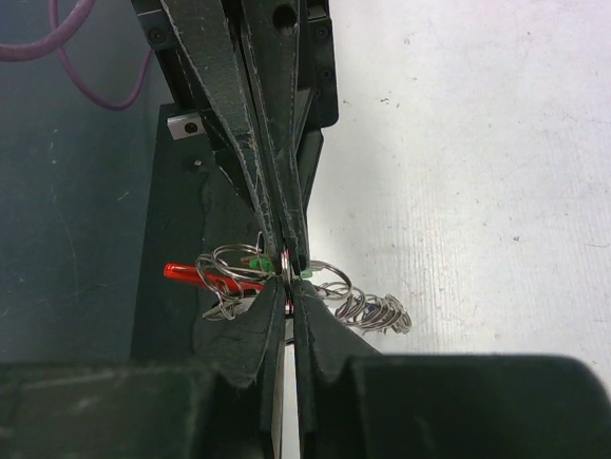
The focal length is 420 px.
Question: What's the distance to the spot at pixel column 475, row 74 from the camera position?
Answer: Approximately 45.7 centimeters.

Question: Kindly provide the distance between the spot at pixel column 214, row 64 and the spot at pixel column 493, row 250.
Answer: Approximately 34.0 centimeters.

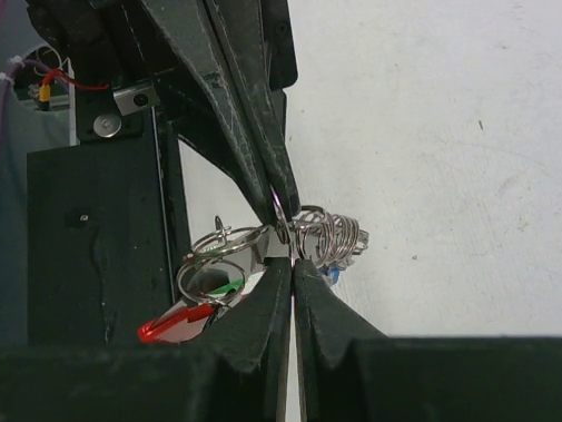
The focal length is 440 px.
Question: What's the distance to the spot at pixel column 260, row 325 from the camera position?
Answer: Approximately 8.8 centimeters.

Question: Kindly provide the distance between the spot at pixel column 134, row 18 and the spot at pixel column 260, row 325.
Answer: Approximately 12.5 centimeters.

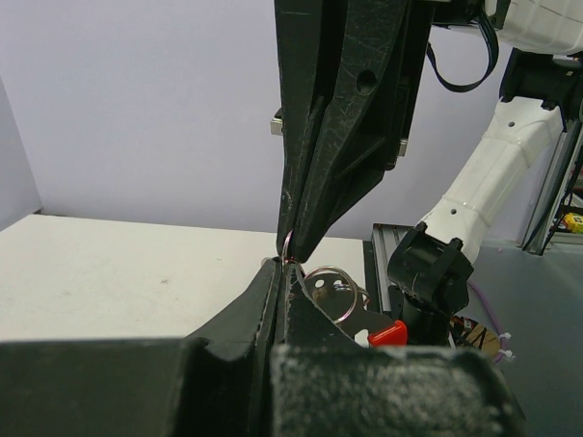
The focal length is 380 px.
Question: What's the distance to the spot at pixel column 384, row 32 from the camera position?
Answer: Approximately 14.9 centimeters.

Question: Kindly provide the distance between the spot at pixel column 369, row 147 and the spot at pixel column 263, row 183.
Answer: Approximately 58.5 centimeters.

